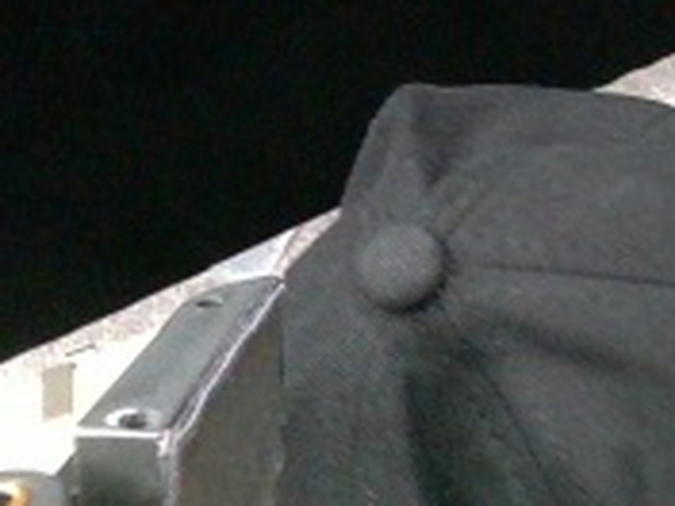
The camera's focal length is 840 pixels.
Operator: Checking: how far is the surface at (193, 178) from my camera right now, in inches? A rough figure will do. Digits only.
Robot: 49
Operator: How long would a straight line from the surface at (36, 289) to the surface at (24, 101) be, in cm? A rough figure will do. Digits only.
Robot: 32
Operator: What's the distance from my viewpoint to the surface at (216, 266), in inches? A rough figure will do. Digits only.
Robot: 53
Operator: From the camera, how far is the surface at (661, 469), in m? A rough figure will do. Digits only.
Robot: 0.13
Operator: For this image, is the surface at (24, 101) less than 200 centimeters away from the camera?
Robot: Yes
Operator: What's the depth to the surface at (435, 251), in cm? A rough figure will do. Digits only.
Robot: 15
